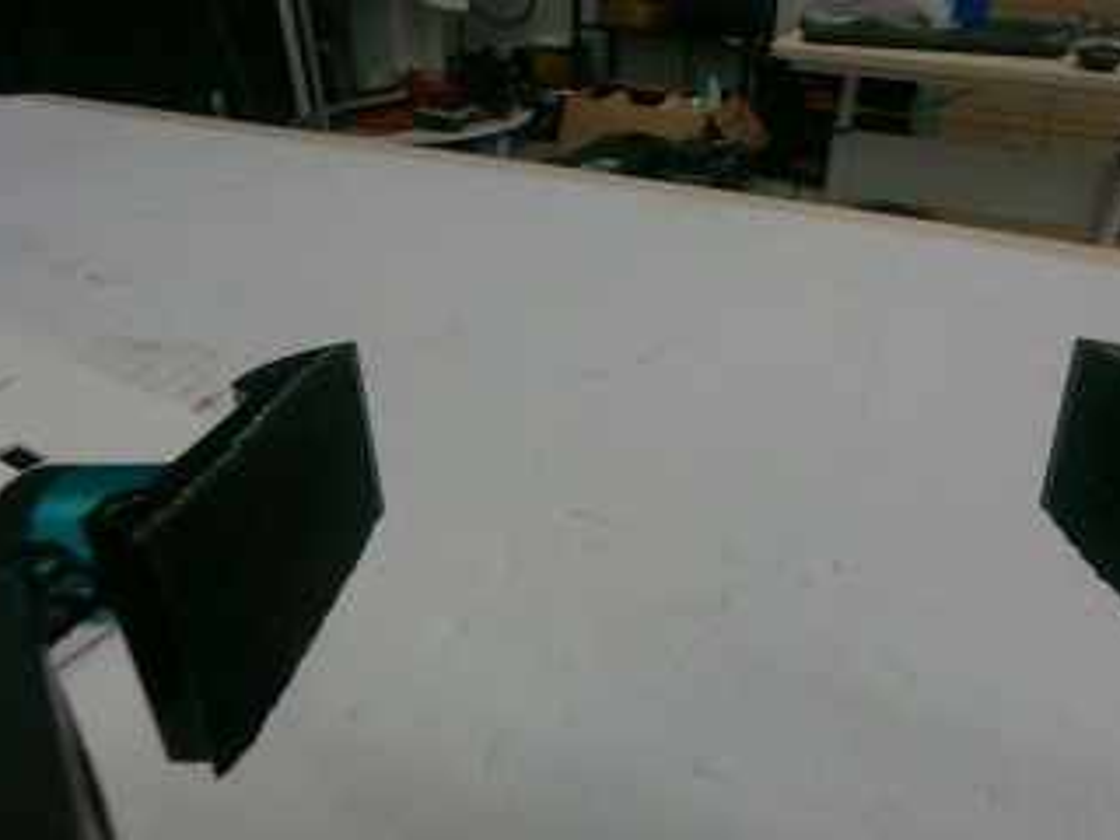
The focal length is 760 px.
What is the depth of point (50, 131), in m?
0.49
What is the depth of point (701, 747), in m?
0.14
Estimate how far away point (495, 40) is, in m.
3.00
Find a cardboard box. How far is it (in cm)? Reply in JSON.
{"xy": [607, 110], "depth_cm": 241.0}
